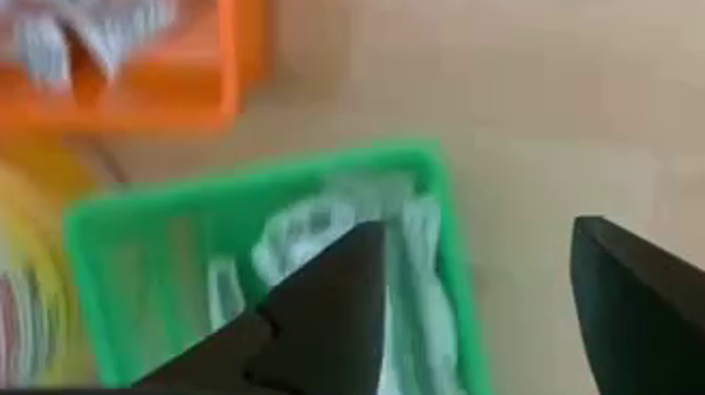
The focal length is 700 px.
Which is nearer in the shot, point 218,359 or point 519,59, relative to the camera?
point 218,359

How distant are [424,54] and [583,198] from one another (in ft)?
0.23

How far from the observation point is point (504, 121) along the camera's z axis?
0.23 meters

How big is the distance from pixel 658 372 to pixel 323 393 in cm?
3.7

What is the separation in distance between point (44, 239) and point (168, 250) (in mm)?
42

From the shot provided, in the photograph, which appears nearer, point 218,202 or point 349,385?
point 349,385

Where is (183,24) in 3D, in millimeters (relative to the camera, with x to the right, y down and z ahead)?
(-57, -59, 238)

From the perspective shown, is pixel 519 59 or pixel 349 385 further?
pixel 519 59

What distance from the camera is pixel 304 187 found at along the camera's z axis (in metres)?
0.23

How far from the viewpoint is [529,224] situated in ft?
0.76

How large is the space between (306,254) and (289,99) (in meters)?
0.06

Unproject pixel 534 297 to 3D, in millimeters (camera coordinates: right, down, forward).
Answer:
(62, 34, 238)

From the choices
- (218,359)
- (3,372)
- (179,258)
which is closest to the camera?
(218,359)

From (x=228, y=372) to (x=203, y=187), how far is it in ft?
0.57

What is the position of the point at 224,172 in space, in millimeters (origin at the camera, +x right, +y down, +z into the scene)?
(-46, -9, 257)

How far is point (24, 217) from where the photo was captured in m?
0.21

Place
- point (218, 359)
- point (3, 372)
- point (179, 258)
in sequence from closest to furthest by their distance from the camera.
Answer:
1. point (218, 359)
2. point (3, 372)
3. point (179, 258)

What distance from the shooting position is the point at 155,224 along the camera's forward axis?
0.24 m

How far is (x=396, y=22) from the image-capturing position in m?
0.23

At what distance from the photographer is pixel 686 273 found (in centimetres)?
8.2

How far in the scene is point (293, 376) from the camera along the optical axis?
0.06 meters

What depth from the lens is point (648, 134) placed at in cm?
21.6

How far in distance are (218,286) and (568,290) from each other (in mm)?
119
